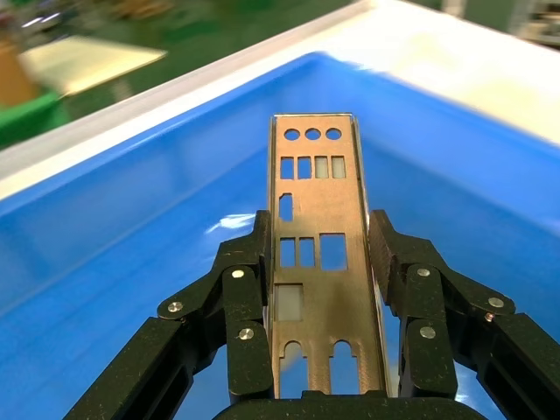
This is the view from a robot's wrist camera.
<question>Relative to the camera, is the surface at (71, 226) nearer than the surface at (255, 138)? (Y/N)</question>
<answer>Y</answer>
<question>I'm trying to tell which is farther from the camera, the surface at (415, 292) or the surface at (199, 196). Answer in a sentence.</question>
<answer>I think the surface at (199, 196).</answer>
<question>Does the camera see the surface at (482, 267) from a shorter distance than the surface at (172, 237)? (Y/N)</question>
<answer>Y</answer>
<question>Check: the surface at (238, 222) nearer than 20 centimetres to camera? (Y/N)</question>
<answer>N</answer>
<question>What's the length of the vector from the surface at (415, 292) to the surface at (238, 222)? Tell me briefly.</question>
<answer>Around 24.4 centimetres, point to point.</answer>
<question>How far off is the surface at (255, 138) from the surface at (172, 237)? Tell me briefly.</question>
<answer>Close to 13.6 centimetres.</answer>
